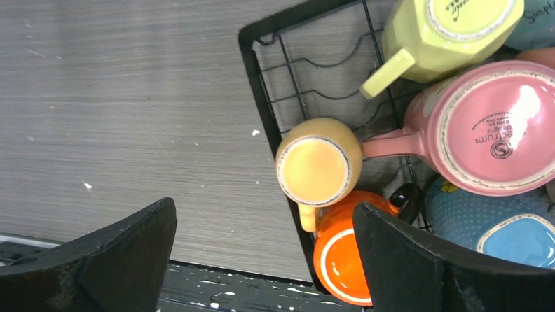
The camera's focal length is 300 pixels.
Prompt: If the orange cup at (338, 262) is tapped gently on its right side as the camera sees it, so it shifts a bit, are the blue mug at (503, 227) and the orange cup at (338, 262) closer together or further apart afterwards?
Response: Further apart

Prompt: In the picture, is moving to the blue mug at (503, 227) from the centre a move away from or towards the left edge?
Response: Away from

